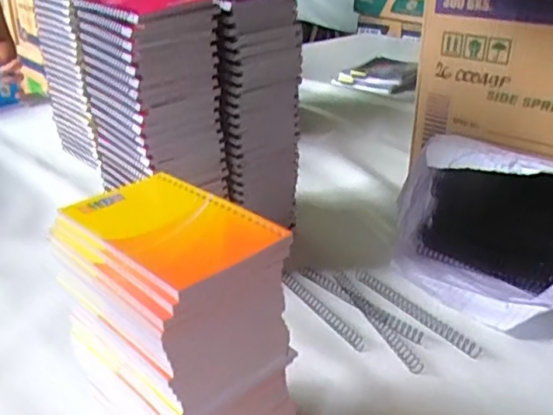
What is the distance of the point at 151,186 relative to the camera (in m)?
0.387

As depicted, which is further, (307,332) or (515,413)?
(307,332)

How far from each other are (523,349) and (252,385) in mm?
286

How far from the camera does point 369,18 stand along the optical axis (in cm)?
235.2

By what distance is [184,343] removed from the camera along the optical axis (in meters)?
0.285

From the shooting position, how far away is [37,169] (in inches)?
33.82

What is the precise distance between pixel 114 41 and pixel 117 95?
59 millimetres

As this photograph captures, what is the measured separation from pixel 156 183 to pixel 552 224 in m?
0.376

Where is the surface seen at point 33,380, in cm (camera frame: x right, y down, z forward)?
(-20.0, 14.2, 47.6)

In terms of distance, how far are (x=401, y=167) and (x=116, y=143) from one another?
439mm

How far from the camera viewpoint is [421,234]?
0.659 m

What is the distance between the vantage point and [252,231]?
0.329 metres

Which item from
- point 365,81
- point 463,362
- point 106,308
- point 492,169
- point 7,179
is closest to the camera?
point 106,308

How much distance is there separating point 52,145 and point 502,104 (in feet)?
2.285

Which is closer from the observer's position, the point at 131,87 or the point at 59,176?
the point at 131,87

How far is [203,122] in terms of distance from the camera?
22.59 inches

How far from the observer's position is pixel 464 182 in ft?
1.877

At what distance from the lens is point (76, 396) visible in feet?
1.486

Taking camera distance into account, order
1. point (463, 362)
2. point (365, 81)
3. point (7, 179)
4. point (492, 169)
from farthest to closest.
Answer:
point (365, 81) > point (7, 179) > point (492, 169) > point (463, 362)

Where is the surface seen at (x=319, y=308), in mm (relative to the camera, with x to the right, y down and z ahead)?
(42, 97, 560)

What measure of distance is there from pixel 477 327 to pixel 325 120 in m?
0.603

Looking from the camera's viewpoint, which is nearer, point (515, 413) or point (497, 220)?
point (515, 413)

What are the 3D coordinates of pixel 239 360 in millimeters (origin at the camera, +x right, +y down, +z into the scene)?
(-21, 85, 324)
